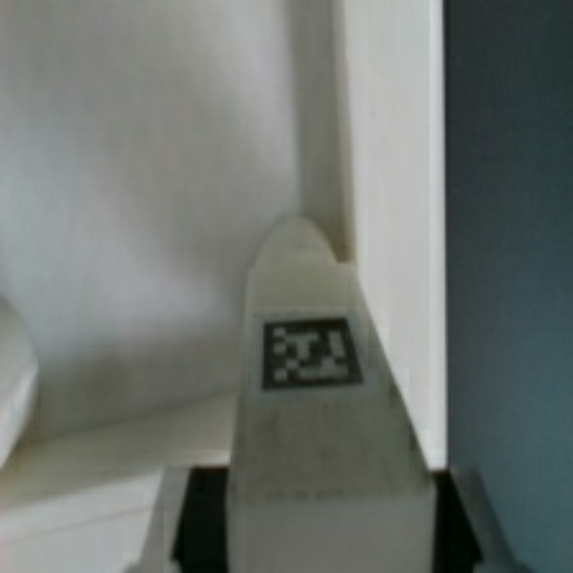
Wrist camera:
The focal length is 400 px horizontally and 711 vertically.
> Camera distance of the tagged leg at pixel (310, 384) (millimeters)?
Estimated at 77 millimeters.
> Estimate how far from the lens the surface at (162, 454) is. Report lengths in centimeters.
About 14.1 centimeters from the camera.
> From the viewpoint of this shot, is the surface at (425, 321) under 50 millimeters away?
no
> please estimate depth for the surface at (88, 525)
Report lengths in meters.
Roughly 0.137 meters from the viewpoint.
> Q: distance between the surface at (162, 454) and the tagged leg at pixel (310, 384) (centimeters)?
Roughly 8.4 centimeters.
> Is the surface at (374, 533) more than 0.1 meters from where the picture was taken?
no
